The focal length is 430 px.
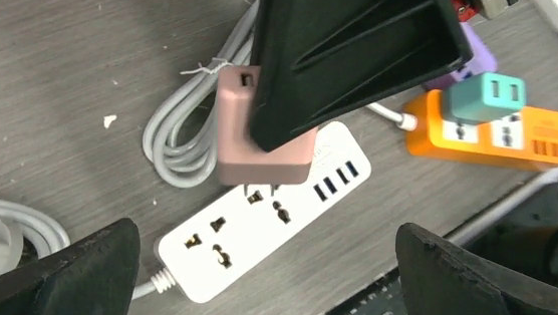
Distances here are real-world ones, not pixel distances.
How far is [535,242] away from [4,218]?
1.186ft

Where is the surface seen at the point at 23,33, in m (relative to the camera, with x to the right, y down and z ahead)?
(-0.168, -0.081, 0.285)

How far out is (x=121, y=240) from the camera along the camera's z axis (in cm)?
13.0

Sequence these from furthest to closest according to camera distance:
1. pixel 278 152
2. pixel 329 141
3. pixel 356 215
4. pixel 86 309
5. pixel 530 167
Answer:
1. pixel 530 167
2. pixel 356 215
3. pixel 329 141
4. pixel 278 152
5. pixel 86 309

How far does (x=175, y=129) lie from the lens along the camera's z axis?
29.5cm

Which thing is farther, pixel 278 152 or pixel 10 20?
pixel 10 20

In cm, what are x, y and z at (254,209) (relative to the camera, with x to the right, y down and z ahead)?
(-1.6, 3.4, 28.2)

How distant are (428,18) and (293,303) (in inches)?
9.06

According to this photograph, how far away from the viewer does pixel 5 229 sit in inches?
9.10

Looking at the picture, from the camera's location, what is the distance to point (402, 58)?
148mm

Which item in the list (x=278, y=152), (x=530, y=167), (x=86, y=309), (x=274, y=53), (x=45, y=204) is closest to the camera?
(x=86, y=309)

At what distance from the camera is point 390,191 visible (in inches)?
13.99

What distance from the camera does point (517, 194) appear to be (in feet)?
1.301

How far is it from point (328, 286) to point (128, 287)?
0.212 meters

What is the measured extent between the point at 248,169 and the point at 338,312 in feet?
0.613

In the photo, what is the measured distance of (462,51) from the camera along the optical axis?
0.134 metres

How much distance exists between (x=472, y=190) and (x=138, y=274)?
0.942 feet

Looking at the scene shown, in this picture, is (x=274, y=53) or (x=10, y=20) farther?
(x=10, y=20)

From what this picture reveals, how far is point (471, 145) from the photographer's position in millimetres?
353

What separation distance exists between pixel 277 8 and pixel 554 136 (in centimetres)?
35.4

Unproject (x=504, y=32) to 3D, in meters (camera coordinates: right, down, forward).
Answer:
(0.223, -0.123, 0.437)

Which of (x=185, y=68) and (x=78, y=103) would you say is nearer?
(x=78, y=103)

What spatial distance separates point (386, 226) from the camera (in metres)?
0.348
